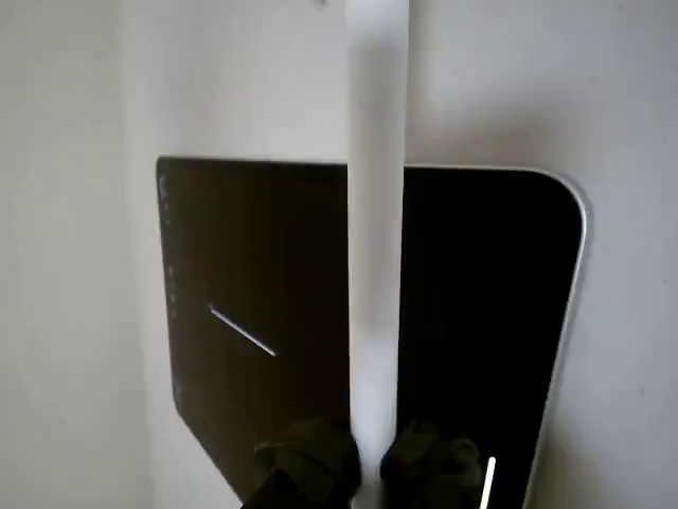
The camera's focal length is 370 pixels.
Query: The spot at pixel (x=656, y=277) or the spot at pixel (x=74, y=283), which one's closer? Reply in plain English.
Result: Pretty sure it's the spot at pixel (x=656, y=277).
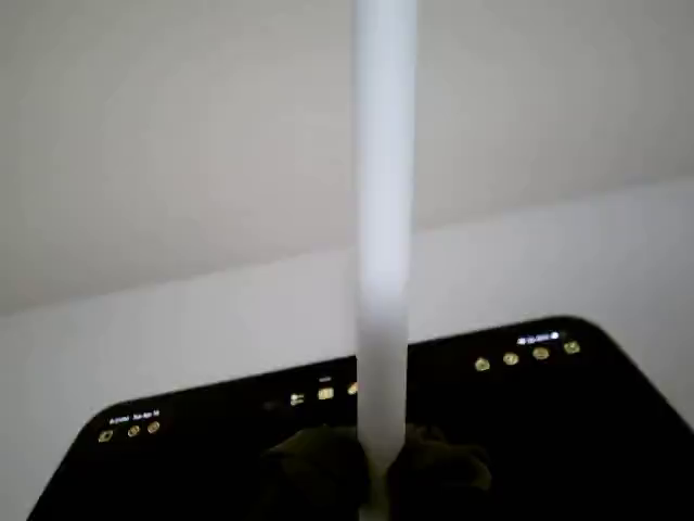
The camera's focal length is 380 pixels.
Query: The spot at pixel (x=256, y=213) or the spot at pixel (x=257, y=329), which one's closer? Reply in plain English.
Result: Pretty sure it's the spot at pixel (x=257, y=329).
